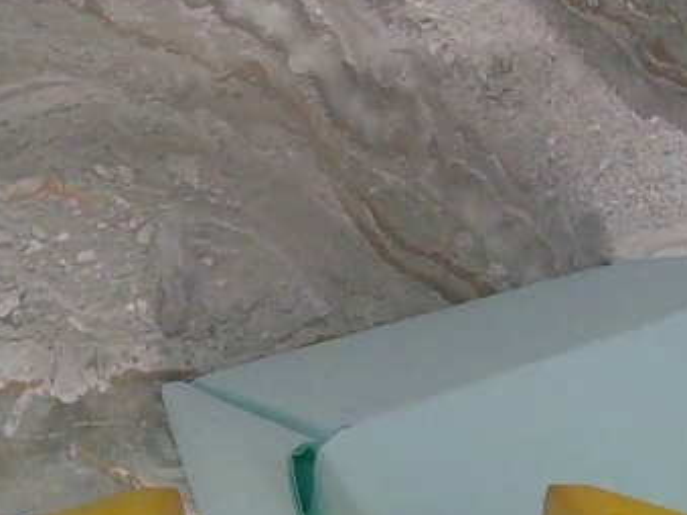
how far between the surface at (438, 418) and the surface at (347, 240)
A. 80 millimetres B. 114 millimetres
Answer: B
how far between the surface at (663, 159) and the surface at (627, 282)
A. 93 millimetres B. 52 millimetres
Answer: A
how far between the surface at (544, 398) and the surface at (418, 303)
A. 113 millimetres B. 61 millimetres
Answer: A
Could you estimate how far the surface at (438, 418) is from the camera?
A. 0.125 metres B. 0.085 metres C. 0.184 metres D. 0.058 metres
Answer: A
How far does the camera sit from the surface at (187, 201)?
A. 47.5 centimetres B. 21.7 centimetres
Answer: B
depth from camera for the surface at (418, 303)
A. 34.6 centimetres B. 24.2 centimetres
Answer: B
